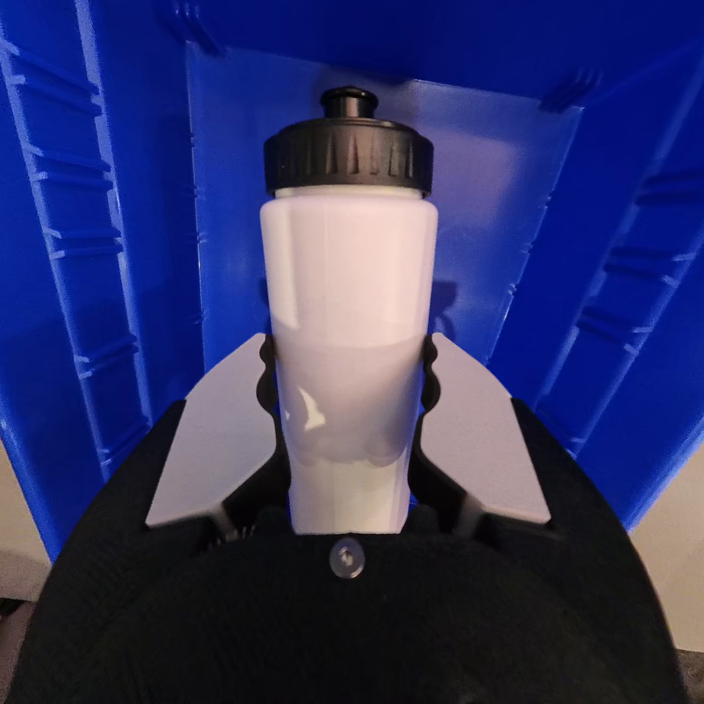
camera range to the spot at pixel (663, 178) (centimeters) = 9.7
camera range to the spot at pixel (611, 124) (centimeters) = 11.9
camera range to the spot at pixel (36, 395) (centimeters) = 10.3
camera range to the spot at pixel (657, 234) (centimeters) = 9.8
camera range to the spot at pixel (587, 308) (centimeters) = 12.1
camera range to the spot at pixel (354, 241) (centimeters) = 9.3
